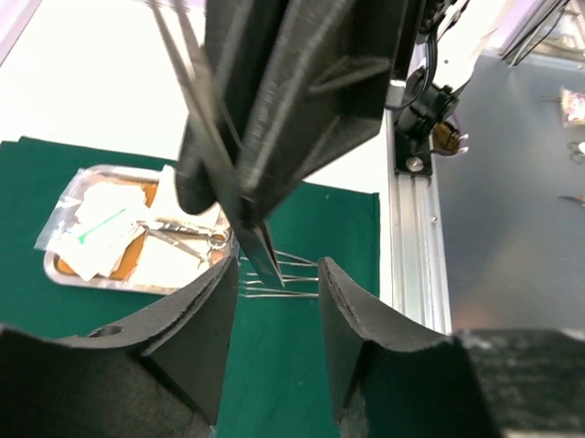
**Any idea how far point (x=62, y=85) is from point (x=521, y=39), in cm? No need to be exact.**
92

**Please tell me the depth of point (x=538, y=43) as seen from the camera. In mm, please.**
787

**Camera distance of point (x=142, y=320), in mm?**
81

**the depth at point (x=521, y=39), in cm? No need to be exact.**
76

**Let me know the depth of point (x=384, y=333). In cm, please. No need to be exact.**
7

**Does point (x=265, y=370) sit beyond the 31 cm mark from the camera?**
Yes

